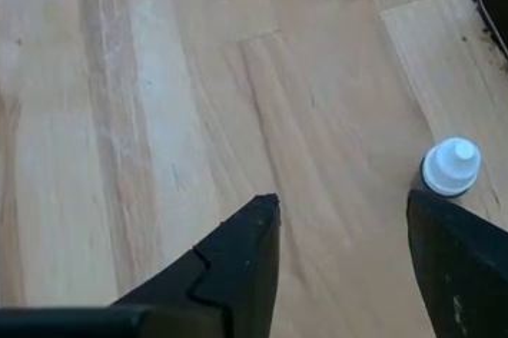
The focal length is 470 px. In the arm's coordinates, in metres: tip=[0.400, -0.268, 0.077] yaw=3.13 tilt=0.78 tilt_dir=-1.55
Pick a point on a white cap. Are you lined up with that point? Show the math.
White cap: pixel (451, 168)
Going straight down, the gripper lands at: (331, 253)
Gap right in the picture ~ 0.038 m
Gap up in the picture ~ 0.019 m
Picture right, in the arm's axes = (cos(yaw), sin(yaw)) = (cos(3.13), sin(3.13)) = (-1.000, 0.012)
Picture up, in the arm's axes = (-sin(yaw), cos(yaw)) = (-0.012, -1.000)
Move = gap right * picture right + gap up * picture up = 0.038 * (-1.000, 0.012) + 0.019 * (-0.012, -1.000) = (-0.038, -0.019) m
Target = tip + move = (0.400, -0.268) + (-0.038, -0.019) = (0.362, -0.287) m
Distance to move = sqrt((-0.038)**2 + (-0.019)**2) = 0.042 m
Lined up (within 0.02 m)? 0.042 >= 0.02, so no
